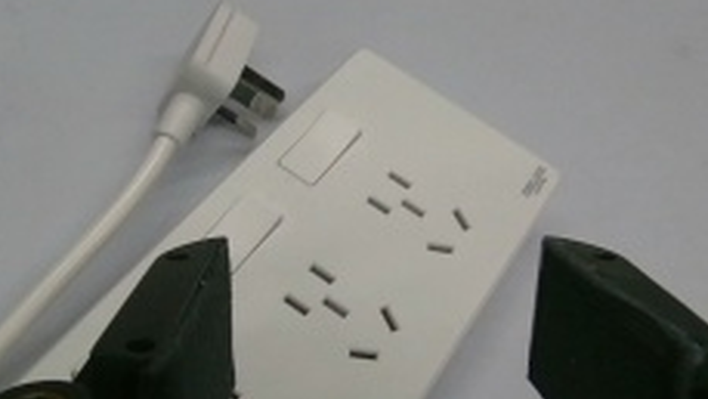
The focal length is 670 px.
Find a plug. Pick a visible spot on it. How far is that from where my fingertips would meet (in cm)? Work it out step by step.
Where the fingertips would meet: pixel (397, 329), depth ≈ 11.4 cm
Plug: pixel (224, 91), depth ≈ 21.3 cm
Ahead = object depth - fingertip depth = 21.3 - 11.4 = 9.9 cm
Right of the fingertips ≈ -4.6 cm
Down from the fingertips ≈ -6.9 cm
Distance = √(ahead² + right² + down²) = √(9.9² + (-4.6)² + (-6.9)²) = 12.9 cm
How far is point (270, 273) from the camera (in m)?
0.190
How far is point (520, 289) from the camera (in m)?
0.232
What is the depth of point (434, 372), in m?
0.184
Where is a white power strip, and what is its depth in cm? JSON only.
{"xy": [375, 211], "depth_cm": 20.5}
